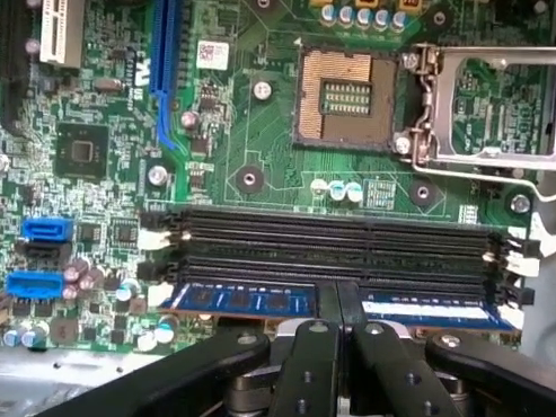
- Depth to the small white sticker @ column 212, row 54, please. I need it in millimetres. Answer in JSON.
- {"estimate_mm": 187}
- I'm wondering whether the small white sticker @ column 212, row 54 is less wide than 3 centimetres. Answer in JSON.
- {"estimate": true}
